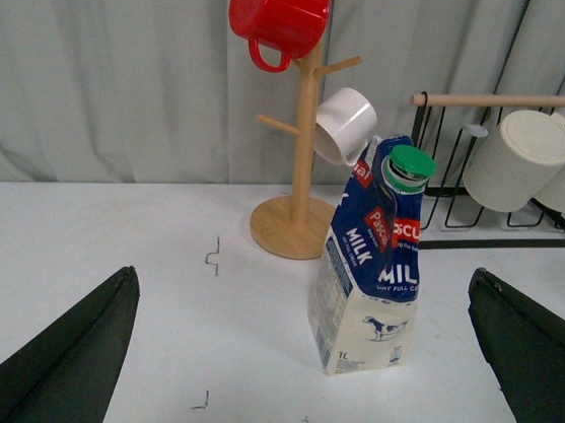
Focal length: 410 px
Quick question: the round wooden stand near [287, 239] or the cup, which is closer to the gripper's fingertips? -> cup
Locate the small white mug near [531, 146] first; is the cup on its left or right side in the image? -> left
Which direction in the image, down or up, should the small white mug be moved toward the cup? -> up
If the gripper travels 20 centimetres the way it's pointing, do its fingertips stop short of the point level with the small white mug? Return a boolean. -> true
